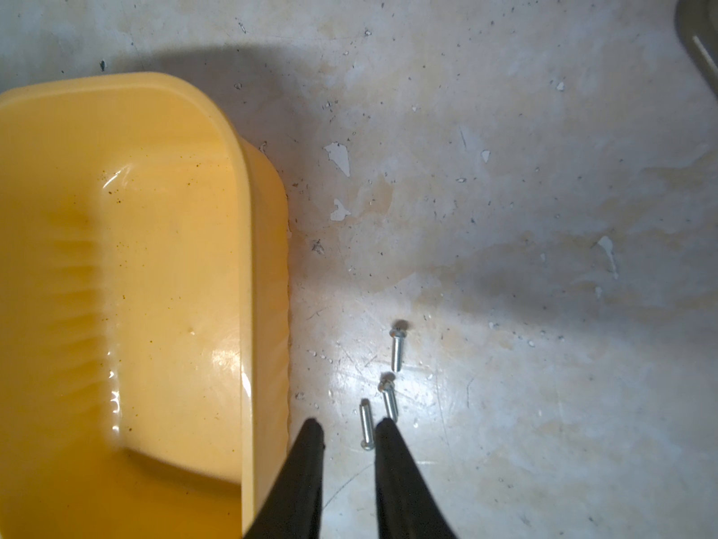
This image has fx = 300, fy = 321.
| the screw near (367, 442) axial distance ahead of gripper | 5.1 centimeters |
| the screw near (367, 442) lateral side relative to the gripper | right |
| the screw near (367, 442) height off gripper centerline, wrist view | 7.5 centimeters down |
